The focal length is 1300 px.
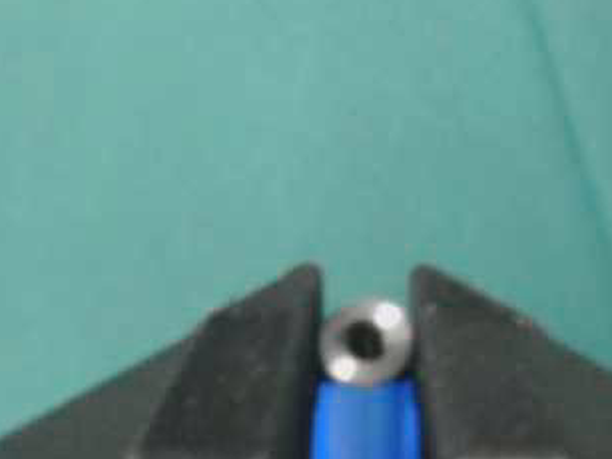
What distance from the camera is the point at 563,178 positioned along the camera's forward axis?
276 mm

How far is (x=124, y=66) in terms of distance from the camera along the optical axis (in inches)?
11.62

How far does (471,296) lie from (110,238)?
0.485 ft

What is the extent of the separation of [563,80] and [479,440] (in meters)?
0.199

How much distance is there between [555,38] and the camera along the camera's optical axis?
29.5 cm

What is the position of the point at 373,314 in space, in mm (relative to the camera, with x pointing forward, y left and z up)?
(140, -7, -9)

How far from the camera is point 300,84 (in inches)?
11.46

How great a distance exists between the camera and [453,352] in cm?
12.0

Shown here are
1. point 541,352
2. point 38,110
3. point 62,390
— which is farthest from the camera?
point 38,110

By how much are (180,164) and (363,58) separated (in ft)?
0.160

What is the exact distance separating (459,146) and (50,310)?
93mm

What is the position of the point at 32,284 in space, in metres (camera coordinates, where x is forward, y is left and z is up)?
(0.268, 0.056, -0.011)

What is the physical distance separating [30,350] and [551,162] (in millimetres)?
116

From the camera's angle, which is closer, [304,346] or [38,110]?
[304,346]

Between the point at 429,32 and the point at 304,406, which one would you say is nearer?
the point at 304,406

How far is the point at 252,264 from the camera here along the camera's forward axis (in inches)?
10.58

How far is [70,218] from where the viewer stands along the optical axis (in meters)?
0.276

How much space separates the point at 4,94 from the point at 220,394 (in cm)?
19.7

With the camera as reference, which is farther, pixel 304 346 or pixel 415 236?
pixel 415 236

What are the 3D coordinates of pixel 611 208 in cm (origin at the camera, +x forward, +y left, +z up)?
(27.2, -6.5, 0.4)

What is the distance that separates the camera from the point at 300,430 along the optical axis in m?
0.129

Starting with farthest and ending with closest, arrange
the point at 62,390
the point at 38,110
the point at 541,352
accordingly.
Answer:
the point at 38,110 > the point at 62,390 > the point at 541,352

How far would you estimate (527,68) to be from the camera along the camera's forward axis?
29.1cm
